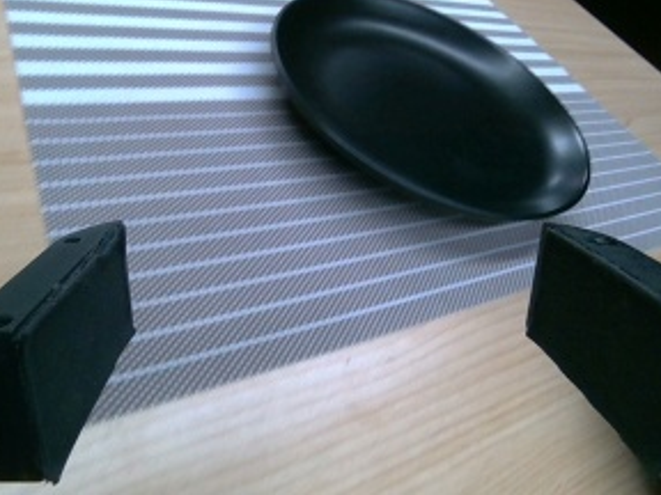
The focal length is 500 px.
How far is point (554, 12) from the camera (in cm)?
55.3
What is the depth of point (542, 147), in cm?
32.3
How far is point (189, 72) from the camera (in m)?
0.285
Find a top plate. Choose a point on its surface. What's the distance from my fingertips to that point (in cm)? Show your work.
Where the fingertips would meet: at (329, 253), depth ≈ 11.4 cm
Top plate: at (421, 99), depth ≈ 33.2 cm
Forward = object depth - fingertip depth = 33.2 - 11.4 = 21.8 cm
Right of the fingertips ≈ 8.0 cm
Down from the fingertips ≈ -8.8 cm
Total distance = sqrt(forward^2 + right^2 + down^2) = sqrt(21.8^2 + 8.0^2 + (-8.8)^2) = 24.8 cm
